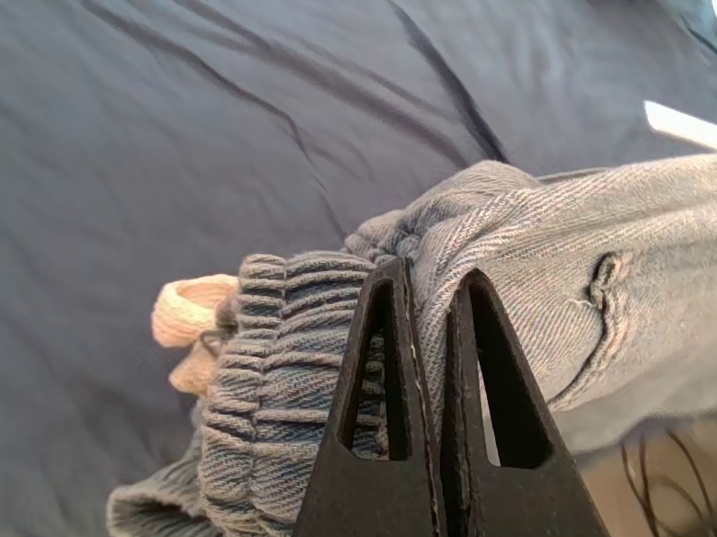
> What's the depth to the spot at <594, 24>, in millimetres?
approx. 1225 millimetres
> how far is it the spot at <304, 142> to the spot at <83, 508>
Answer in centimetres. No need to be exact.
approx. 42 centimetres
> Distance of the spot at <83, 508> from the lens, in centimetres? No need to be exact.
approx. 46 centimetres
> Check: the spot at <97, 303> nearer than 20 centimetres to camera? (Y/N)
N
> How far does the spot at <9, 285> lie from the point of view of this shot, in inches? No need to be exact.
approx. 18 inches
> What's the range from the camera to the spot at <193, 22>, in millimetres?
approx. 712 millimetres
